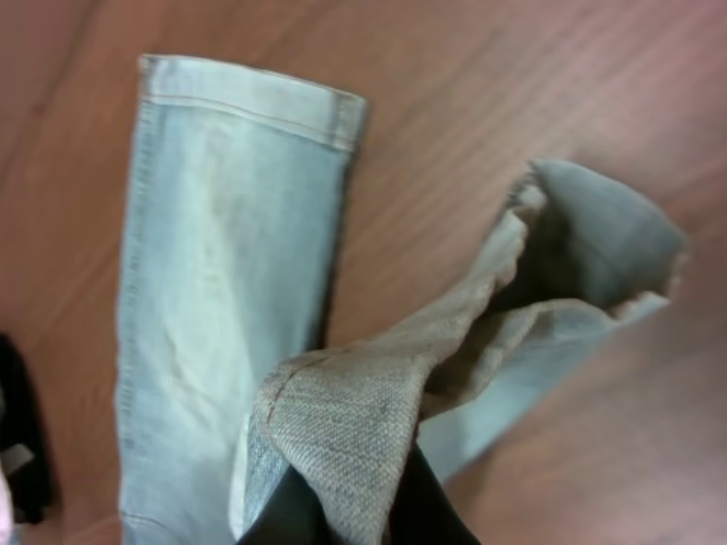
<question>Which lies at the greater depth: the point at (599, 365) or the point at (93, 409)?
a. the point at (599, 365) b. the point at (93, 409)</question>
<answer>b</answer>
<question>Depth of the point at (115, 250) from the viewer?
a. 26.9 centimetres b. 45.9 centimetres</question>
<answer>b</answer>
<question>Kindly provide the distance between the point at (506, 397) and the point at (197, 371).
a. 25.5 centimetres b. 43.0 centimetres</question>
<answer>a</answer>
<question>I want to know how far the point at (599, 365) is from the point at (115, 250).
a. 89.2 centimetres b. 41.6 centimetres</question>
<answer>b</answer>
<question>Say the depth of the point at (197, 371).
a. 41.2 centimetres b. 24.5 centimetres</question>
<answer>a</answer>
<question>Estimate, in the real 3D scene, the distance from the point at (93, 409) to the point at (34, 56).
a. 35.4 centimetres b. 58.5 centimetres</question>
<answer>a</answer>
